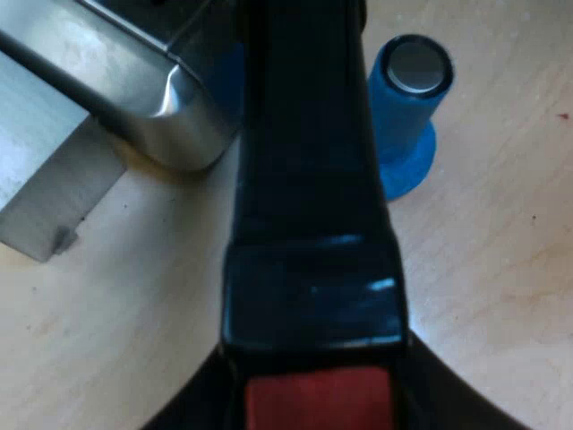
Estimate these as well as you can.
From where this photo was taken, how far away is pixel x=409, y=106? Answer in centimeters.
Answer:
17.7
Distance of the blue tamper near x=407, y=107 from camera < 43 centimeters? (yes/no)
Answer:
yes
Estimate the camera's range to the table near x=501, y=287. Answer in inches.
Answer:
9.0
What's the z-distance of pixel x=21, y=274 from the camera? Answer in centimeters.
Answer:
21.8
